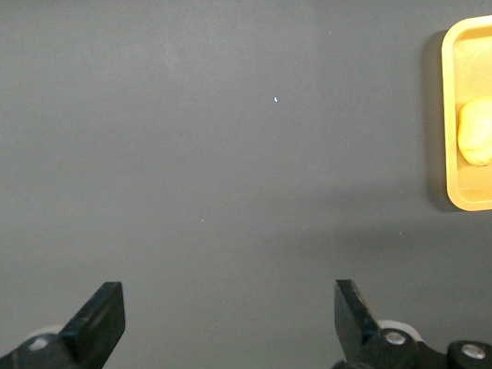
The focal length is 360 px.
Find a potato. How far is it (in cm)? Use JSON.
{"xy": [484, 132], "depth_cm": 46.7}
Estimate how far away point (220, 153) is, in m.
0.552
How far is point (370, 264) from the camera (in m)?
0.562
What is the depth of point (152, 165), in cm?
56.3
